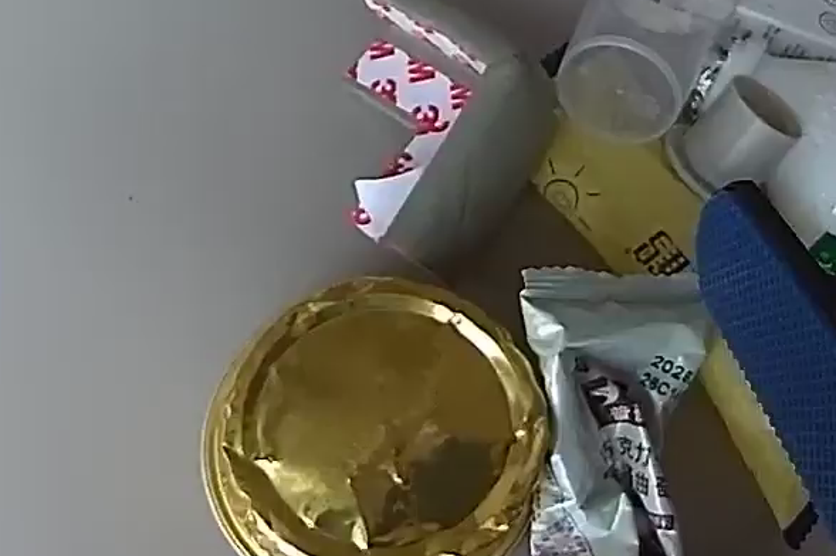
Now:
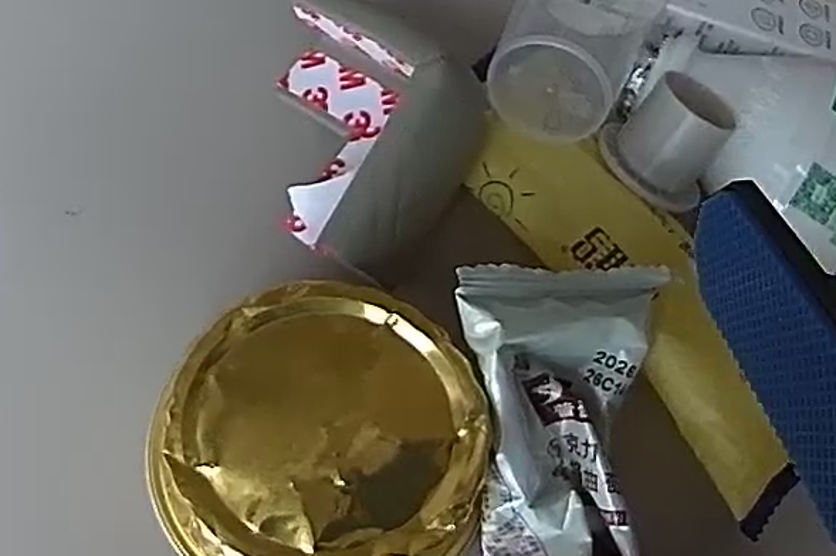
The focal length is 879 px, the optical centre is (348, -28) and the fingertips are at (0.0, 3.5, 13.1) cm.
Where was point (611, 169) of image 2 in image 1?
[676, 172]
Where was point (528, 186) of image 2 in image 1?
[594, 186]
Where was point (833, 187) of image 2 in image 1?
out of view
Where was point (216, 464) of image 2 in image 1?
[274, 458]
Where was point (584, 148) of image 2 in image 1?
[650, 150]
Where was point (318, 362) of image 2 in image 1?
[380, 359]
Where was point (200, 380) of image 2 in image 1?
[262, 374]
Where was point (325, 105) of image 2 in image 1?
[393, 98]
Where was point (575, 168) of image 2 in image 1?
[641, 169]
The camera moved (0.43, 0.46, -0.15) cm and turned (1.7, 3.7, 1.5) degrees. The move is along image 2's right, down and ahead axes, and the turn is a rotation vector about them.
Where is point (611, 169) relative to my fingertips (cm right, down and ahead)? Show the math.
Same point in image 1: (676, 172)
Lens distortion: too large to triangulate
Depth by eye ≈ 21.1 cm
Right of the camera ≈ 6.6 cm
Down from the camera ≈ 5.0 cm
Offset = (right, down, depth) - fingertips = (6.6, 5.0, 21.1) - (0.0, 3.5, 13.1) = (6.6, 1.5, 8.0) cm
Between the fingers? no
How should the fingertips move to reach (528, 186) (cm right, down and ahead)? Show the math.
Same point in image 1: (594, 186)
Lens distortion: too large to triangulate
Depth by eye ≈ 21.4 cm
Right of the camera ≈ 4.6 cm
Down from the camera ≈ 5.4 cm
Offset = (right, down, depth) - fingertips = (4.6, 5.4, 21.4) - (0.0, 3.5, 13.1) = (4.6, 1.9, 8.3) cm
Between the fingers? no
